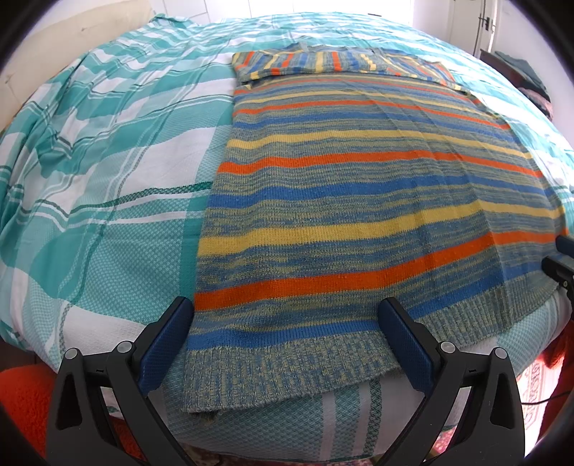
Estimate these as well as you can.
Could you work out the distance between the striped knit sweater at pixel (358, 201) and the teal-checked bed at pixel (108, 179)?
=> roughly 8.8 in
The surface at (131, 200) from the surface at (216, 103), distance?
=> roughly 5.7 in
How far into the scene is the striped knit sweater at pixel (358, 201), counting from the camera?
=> roughly 4.5 in
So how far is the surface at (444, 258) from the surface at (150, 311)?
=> roughly 6.0 in
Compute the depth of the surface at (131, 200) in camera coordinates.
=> roughly 5.4 in
